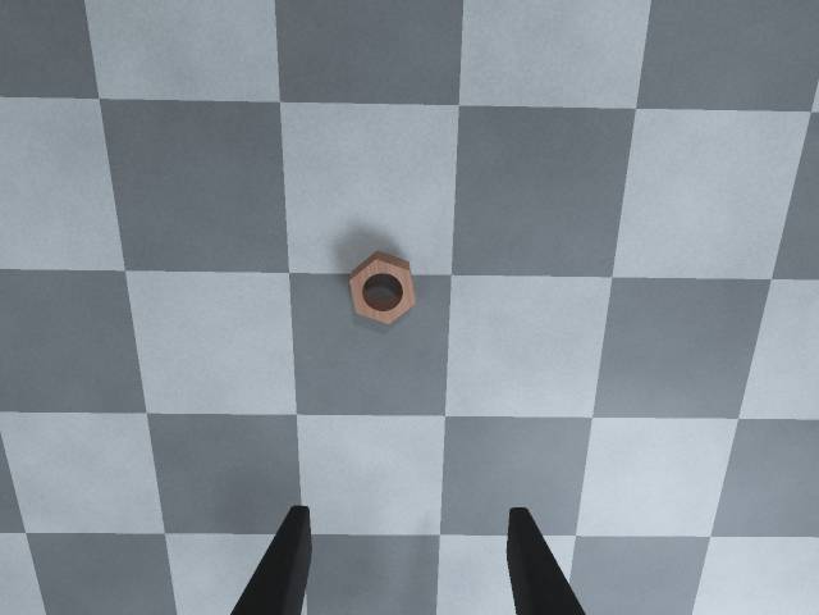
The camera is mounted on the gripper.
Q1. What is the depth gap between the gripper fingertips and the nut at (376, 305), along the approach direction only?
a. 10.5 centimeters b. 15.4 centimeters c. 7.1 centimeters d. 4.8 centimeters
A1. c

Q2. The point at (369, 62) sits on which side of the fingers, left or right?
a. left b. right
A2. a

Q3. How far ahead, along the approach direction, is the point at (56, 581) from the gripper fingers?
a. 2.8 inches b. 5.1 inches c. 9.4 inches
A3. a

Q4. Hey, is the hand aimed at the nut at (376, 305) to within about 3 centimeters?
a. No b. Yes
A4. b

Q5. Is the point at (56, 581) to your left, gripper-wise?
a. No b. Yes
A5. b

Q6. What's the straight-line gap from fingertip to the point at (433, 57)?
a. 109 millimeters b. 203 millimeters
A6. a

